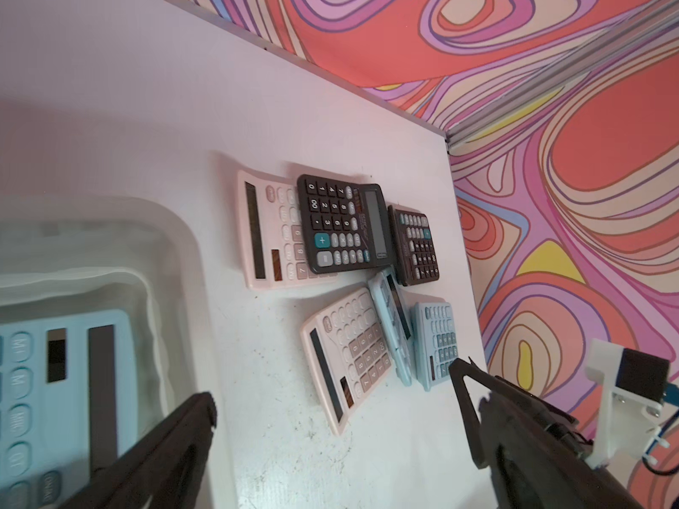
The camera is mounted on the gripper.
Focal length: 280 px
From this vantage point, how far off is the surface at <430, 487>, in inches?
16.8 inches
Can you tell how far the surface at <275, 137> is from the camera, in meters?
0.376 meters
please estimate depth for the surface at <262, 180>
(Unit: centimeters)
32.9 centimeters
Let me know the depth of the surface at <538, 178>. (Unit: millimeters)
576 millimeters
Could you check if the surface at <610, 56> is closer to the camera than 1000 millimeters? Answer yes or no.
yes
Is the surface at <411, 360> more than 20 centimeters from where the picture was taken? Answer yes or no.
yes
